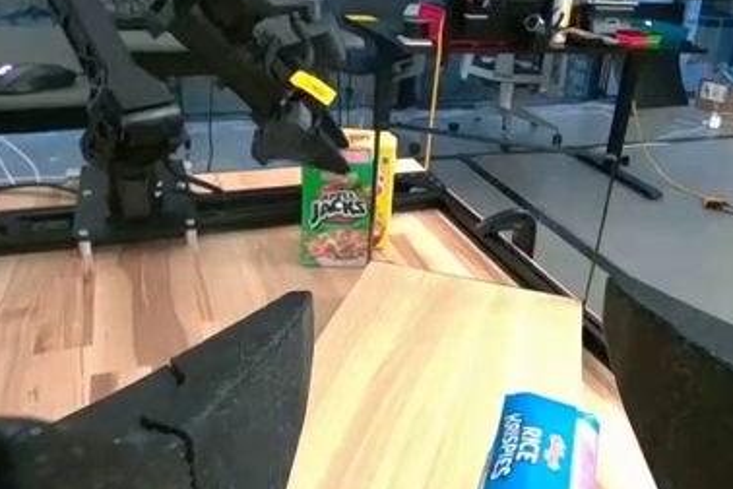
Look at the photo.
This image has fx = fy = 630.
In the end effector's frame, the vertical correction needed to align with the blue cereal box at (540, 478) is 10.2 centimeters down.
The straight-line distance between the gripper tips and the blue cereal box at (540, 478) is 12.5 centimeters.
